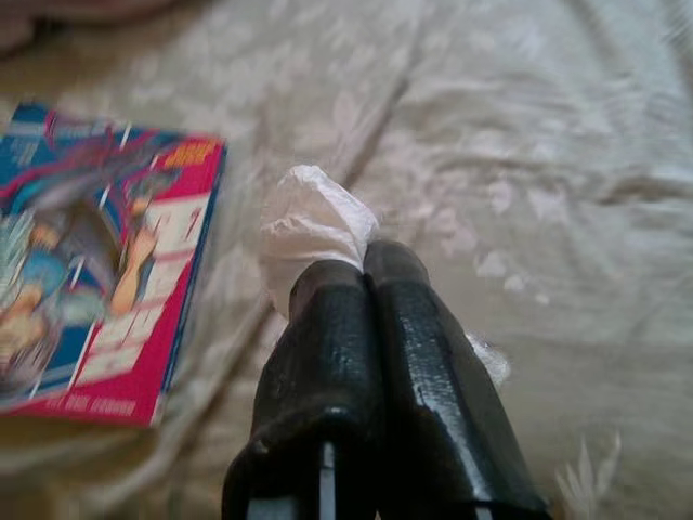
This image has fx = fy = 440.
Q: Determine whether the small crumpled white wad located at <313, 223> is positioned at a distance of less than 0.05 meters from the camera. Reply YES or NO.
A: NO.
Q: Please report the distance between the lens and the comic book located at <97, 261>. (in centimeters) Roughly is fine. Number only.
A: 30
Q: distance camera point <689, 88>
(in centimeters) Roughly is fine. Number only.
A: 46
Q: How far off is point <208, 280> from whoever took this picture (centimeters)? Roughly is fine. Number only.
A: 31
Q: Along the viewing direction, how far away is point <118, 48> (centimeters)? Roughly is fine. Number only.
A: 39
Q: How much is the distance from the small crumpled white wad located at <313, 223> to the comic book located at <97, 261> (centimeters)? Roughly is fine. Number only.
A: 26
